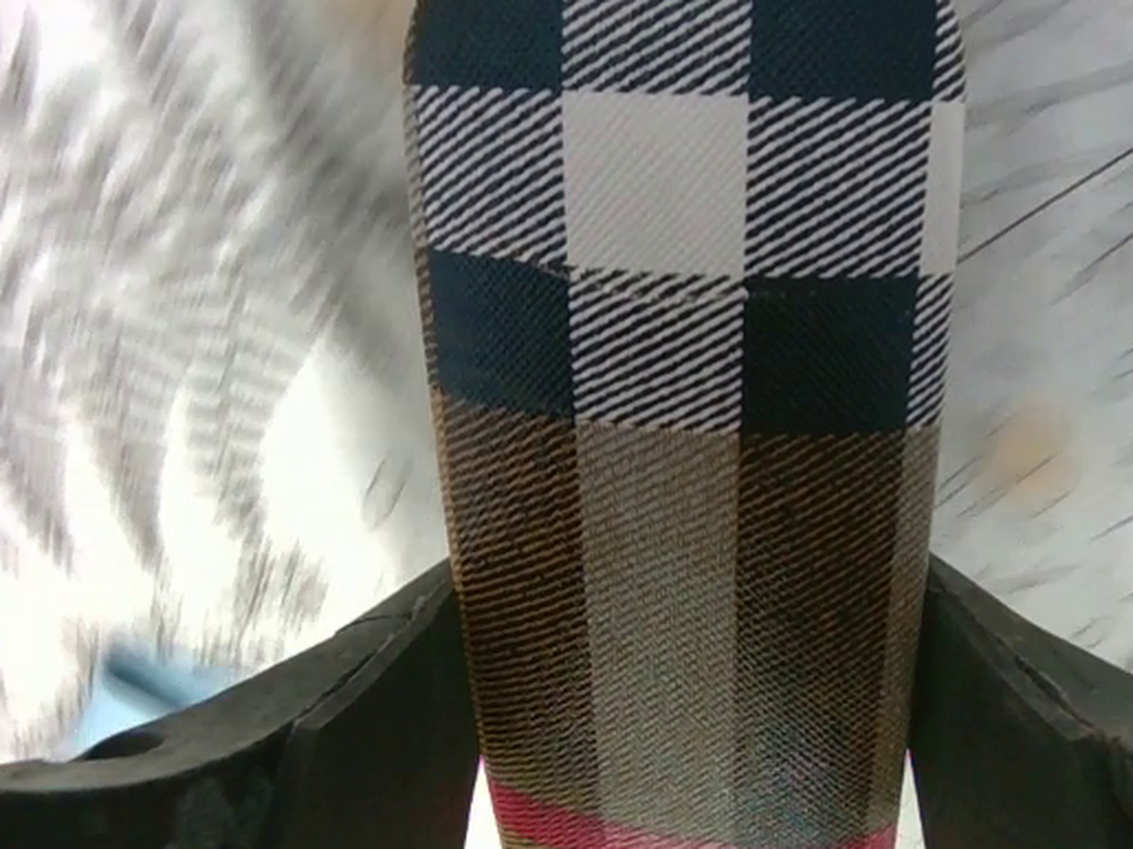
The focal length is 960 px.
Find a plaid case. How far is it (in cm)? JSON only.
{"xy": [687, 64], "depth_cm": 8.6}
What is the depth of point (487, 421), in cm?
10.7
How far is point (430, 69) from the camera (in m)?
0.090
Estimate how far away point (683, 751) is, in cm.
12.1
